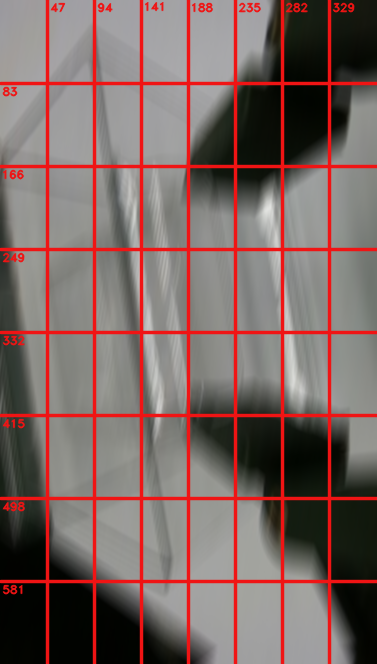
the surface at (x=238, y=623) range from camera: 8.6 inches
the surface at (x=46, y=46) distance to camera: 12.1 inches
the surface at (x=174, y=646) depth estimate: 44.7 inches
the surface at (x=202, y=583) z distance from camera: 9.4 inches
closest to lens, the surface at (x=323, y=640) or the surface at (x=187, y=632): The surface at (x=323, y=640)
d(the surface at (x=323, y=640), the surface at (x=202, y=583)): 3.3 inches
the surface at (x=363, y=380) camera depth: 6.0 inches
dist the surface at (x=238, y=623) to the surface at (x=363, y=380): 7.1 inches
